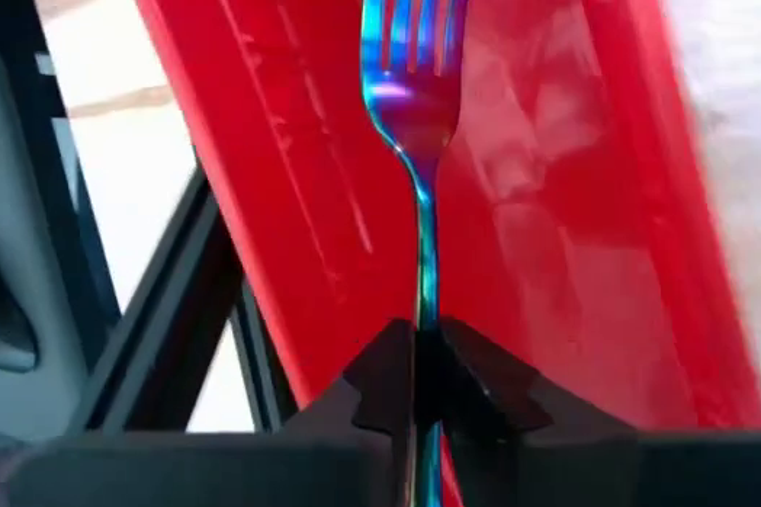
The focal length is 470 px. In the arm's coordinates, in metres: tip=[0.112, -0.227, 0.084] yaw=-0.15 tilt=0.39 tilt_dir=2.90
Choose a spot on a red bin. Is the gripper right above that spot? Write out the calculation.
Red bin: pixel (555, 212)
Spot straight below the gripper: (496, 244)
Error right in the picture ≈ 0.020 m
Error up in the picture ≈ 0.013 m
Picture right, in the arm's axes = (cos(yaw), sin(yaw)) = (cos(-0.15), sin(-0.15)) = (0.989, -0.149)
Picture up, in the arm's axes = (-sin(yaw), cos(yaw)) = (0.149, 0.989)
Move = error right × picture right + error up × picture up = 0.020 × (0.989, -0.149) + 0.013 × (0.149, 0.989) = (0.022, 0.010) m
Target = tip + move = (0.112, -0.227) + (0.022, 0.010) = (0.134, -0.217) m
Length of the move = √(0.022² + 0.010²) = 0.024 m
Lined up (within 0.02 m)? 0.024 ≥ 0.02, so no
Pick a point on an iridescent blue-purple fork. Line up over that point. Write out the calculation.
Iridescent blue-purple fork: pixel (417, 125)
Spot straight below the gripper: (496, 244)
Error right in the picture ≈ -0.004 m
Error up in the picture ≈ 0.048 m
Picture right, in the arm's axes = (cos(yaw), sin(yaw)) = (cos(-0.15), sin(-0.15)) = (0.989, -0.149)
Picture up, in the arm's axes = (-sin(yaw), cos(yaw)) = (0.149, 0.989)
Move = error right × picture right + error up × picture up = -0.004 × (0.989, -0.149) + 0.048 × (0.149, 0.989) = (0.003, 0.048) m
Target = tip + move = (0.112, -0.227) + (0.003, 0.048) = (0.115, -0.179) m
Length of the move = √(0.003² + 0.048²) = 0.048 m
Lined up before the move (within 0.02 m)? 0.048 ≥ 0.02, so no
